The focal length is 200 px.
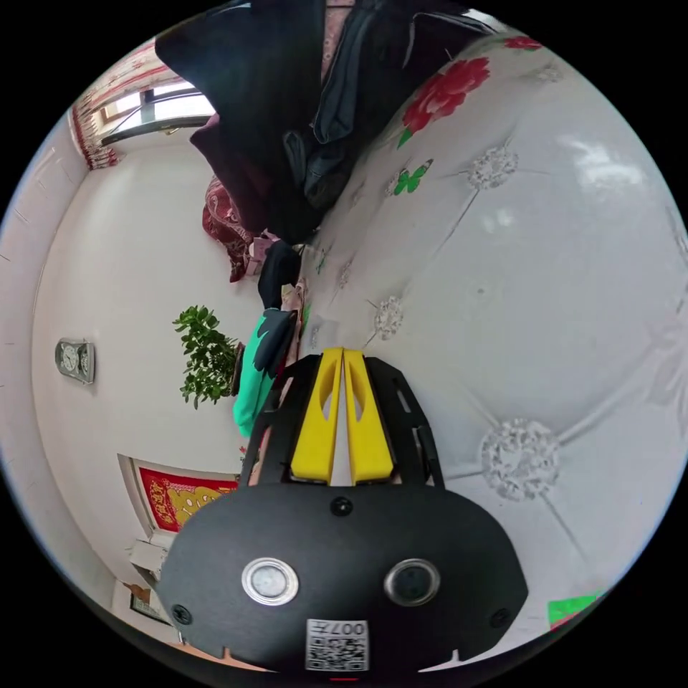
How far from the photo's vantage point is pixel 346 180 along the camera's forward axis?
1.120 ft

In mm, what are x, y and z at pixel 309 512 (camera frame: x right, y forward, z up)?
(-10, 43, -44)

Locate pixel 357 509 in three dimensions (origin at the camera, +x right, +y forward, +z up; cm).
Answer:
(0.3, 4.4, -4.4)

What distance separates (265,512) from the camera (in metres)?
0.042

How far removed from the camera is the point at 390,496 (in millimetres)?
47

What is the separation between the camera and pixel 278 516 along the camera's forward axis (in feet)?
0.135

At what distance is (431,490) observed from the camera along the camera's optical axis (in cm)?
4.8

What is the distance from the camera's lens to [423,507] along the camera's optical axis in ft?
0.144

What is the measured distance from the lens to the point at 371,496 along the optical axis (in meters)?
0.048

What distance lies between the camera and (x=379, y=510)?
4.4cm

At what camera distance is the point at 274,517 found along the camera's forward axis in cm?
4.1

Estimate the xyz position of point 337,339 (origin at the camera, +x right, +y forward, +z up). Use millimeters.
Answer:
(-12, 262, 13)
